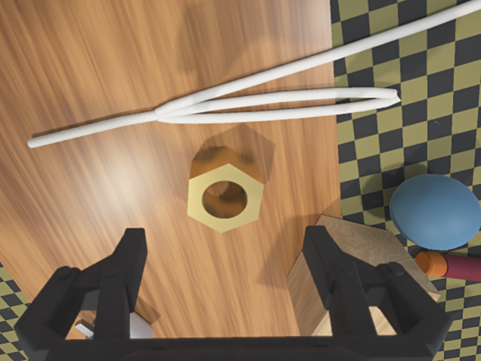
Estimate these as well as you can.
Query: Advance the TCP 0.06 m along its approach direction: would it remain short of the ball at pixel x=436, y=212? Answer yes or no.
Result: No
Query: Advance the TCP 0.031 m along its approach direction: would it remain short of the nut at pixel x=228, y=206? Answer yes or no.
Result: Yes
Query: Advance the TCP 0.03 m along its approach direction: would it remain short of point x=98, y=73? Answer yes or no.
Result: Yes
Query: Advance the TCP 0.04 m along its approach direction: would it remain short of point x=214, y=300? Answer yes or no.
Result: Yes
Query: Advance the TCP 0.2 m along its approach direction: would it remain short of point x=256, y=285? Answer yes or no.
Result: No
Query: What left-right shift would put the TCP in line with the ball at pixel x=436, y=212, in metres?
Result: Right 0.103 m
